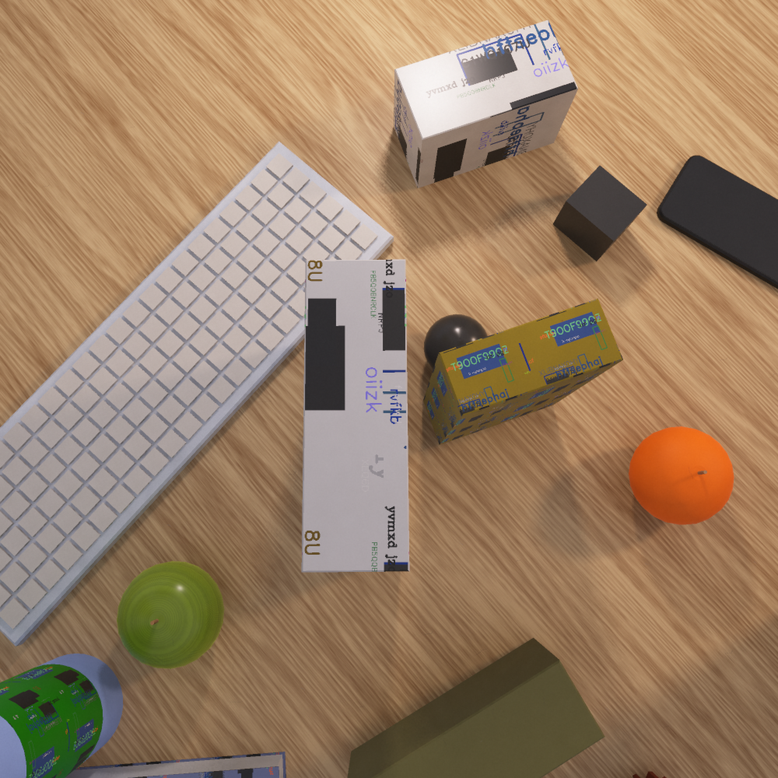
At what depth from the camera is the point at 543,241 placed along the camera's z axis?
614mm

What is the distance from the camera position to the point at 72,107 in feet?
2.078

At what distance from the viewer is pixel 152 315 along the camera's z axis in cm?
58.4

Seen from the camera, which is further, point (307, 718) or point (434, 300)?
point (434, 300)

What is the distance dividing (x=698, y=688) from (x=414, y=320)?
14.25 inches

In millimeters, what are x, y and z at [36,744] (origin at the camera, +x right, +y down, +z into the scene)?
(-204, 206, 418)

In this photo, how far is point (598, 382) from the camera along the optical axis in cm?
59.4

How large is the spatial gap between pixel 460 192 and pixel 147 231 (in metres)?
0.270

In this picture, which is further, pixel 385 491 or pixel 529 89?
pixel 529 89

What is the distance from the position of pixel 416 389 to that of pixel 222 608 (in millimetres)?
225

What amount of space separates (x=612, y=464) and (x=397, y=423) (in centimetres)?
26.2

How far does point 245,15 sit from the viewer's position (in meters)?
0.649

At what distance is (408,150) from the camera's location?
1.986ft

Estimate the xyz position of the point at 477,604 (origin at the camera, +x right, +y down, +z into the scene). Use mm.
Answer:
(69, 168, 564)

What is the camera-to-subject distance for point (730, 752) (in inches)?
21.49

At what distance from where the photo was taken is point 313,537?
0.382m

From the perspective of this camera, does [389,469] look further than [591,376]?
No
